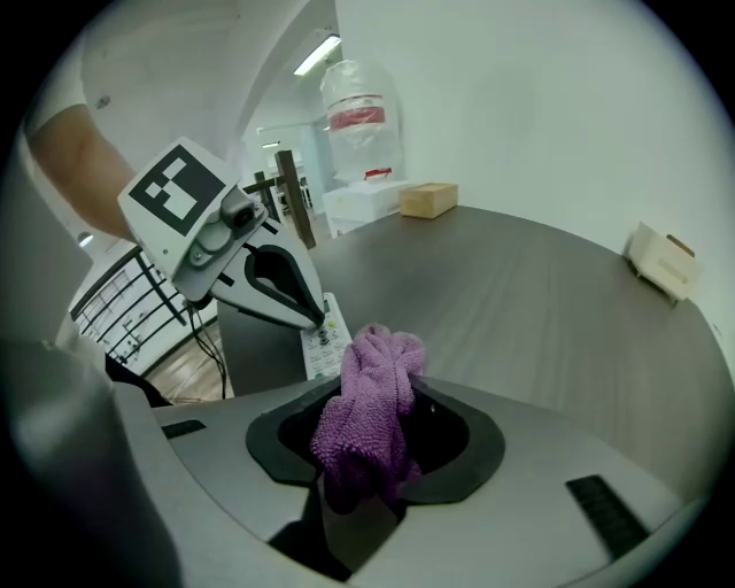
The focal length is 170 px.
Q1. Find the bunched purple cloth. Give the pixel, then the depth in m.
A1. (364,408), 0.07 metres

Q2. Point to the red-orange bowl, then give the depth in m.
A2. not found

Q3. Give the pixel coordinates of a remote control.
A3. (327,353)

